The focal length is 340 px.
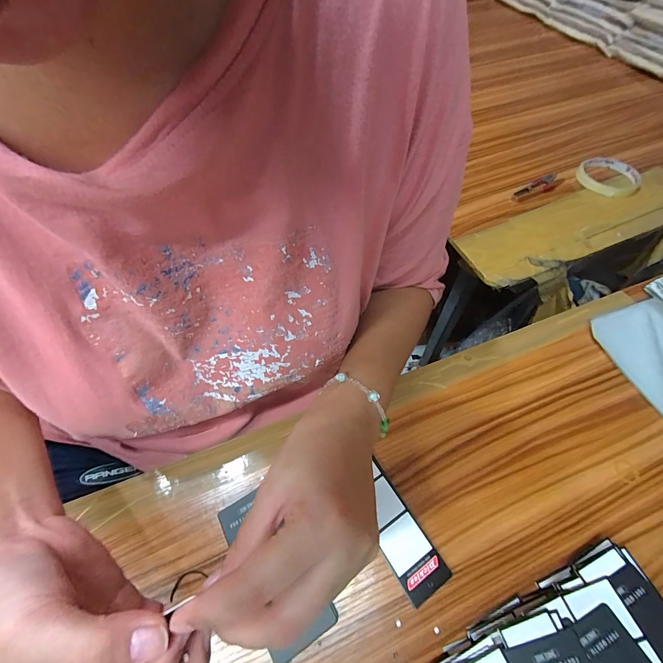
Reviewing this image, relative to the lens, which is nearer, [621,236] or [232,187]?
[232,187]

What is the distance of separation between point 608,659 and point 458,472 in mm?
136

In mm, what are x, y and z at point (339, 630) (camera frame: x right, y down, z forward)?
(6, 215, 244)

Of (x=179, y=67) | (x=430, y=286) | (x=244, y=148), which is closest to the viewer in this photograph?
(x=179, y=67)

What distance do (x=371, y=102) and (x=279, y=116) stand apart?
45 millimetres

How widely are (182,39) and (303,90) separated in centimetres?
5.1

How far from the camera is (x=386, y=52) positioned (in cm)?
15.3

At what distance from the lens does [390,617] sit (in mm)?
247

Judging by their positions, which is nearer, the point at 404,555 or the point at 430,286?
the point at 404,555

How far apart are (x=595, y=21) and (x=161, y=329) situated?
1162 mm

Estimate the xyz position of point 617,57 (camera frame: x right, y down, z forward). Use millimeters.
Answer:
(649, -622, 768)

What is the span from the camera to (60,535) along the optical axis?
0.181 m

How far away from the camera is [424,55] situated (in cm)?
15.8

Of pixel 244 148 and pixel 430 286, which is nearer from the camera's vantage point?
pixel 244 148

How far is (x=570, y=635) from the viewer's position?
0.222 metres

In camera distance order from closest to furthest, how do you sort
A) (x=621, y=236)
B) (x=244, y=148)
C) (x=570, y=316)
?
(x=244, y=148), (x=570, y=316), (x=621, y=236)

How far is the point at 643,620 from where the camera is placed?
22.3 cm

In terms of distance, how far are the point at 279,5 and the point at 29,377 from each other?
0.735ft

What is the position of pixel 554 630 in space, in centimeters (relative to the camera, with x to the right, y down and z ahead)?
(14.8, 19.8, 22.4)

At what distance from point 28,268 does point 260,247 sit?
0.109 metres

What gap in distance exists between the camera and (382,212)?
0.215 m

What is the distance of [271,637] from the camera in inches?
5.43

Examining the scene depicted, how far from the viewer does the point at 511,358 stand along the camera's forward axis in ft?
1.203
